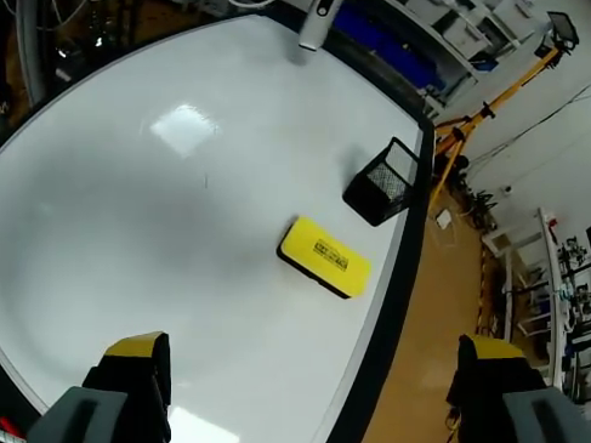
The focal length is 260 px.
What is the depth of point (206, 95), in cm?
33.4
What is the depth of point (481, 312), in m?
1.754
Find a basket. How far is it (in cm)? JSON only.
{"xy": [381, 188], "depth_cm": 33.0}
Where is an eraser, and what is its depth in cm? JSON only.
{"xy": [323, 256], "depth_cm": 28.5}
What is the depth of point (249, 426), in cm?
19.3
